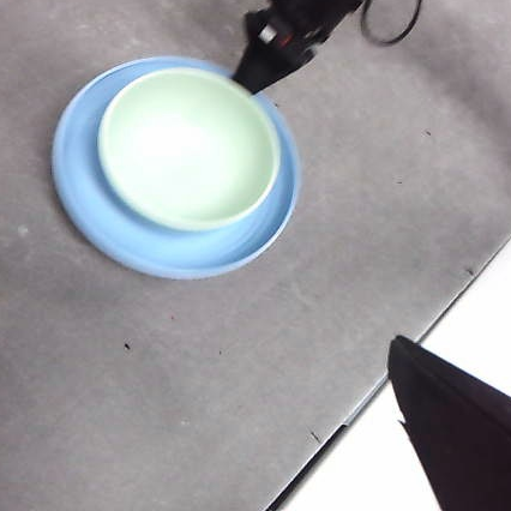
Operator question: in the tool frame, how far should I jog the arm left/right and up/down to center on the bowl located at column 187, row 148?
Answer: Left by 0.3 cm / down by 3.6 cm
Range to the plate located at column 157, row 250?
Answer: Roughly 44.0 cm
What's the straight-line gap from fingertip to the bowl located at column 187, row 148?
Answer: Roughly 37.8 cm
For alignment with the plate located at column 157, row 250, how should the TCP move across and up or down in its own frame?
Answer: Left by 2.7 cm / down by 10.3 cm
